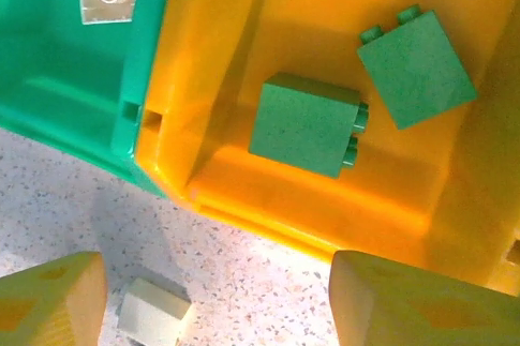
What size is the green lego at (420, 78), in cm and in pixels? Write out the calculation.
Actual span ≈ 3.7 cm
Edges: (394, 30), (439, 113)
Apparent span = √((439 − 394)² + (113 − 30)²) = 94 px
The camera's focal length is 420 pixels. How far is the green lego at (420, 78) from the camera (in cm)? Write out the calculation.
Distance from the camera = focal length × actual span / apparent span = 420 × 3.7 / 94 = 16.5 cm
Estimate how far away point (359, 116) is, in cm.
16.8
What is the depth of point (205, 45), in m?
0.147
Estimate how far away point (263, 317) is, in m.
0.238
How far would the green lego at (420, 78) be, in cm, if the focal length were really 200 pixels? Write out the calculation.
Distance from the camera = focal length × actual span / apparent span = 200 × 3.7 / 94 = 7.9 cm
